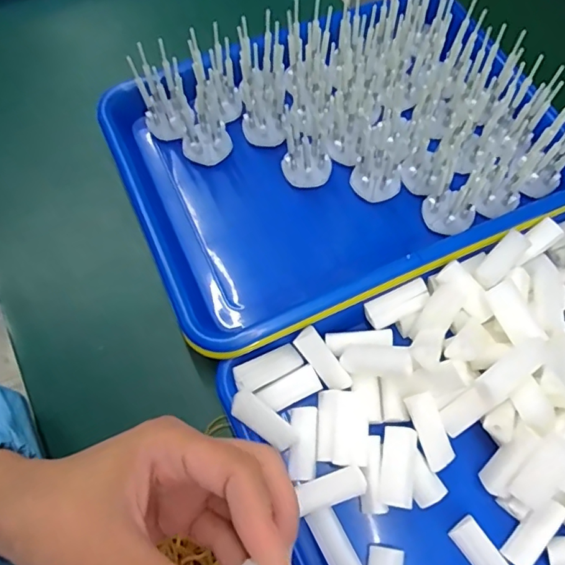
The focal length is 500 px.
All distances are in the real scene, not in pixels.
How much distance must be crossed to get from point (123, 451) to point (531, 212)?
1.023ft

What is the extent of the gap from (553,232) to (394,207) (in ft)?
0.377

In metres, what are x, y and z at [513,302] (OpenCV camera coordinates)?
(0.151, 0.013, 0.323)

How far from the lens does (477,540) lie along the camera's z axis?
296 mm

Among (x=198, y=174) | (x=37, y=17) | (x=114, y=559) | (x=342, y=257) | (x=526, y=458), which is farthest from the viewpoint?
(x=37, y=17)

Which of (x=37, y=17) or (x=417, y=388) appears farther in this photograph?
(x=37, y=17)

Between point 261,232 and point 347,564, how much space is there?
23.4 centimetres

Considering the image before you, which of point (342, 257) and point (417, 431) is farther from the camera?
point (342, 257)

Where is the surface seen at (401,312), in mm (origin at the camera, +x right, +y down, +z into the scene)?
(82, 21, 343)

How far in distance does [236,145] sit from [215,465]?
287 millimetres

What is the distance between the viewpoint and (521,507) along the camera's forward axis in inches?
11.66

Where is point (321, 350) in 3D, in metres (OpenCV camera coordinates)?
(0.026, 0.045, 0.328)

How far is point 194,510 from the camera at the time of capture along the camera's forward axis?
233mm

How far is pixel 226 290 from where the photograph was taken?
1.179 feet

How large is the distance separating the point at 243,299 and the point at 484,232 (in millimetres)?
178

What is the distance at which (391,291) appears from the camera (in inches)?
13.55

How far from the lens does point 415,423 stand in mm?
310

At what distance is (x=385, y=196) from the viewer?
1.272 ft

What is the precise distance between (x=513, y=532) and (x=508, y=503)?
0.019 m

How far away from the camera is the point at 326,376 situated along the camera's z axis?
0.328 metres

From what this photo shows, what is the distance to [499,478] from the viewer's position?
29.6 centimetres

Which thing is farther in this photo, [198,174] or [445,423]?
[198,174]

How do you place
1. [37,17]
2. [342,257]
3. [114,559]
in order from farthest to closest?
[37,17] > [342,257] > [114,559]
